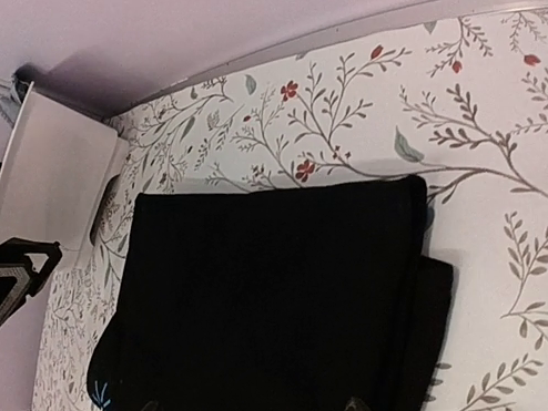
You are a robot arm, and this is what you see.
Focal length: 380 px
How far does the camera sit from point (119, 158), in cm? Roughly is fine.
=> ~51 centimeters.
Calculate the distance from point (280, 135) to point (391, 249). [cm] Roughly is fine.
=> ~14 centimeters.
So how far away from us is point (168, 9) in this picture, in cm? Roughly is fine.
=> ~31 centimeters.
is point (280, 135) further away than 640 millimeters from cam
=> No.
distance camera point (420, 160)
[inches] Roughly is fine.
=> ~7 inches.
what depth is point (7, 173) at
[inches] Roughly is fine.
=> ~16 inches.
